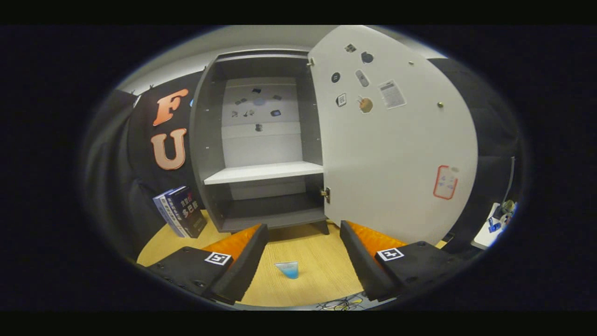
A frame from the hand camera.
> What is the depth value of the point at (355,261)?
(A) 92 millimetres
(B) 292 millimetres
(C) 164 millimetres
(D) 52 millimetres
A
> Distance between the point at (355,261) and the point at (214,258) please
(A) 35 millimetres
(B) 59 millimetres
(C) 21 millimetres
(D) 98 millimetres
D
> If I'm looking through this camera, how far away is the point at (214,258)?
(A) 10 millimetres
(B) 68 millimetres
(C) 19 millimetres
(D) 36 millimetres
B
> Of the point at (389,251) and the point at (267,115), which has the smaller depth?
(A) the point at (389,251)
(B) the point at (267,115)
A
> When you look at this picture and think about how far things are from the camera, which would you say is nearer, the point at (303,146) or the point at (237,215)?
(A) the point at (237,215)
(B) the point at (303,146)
A
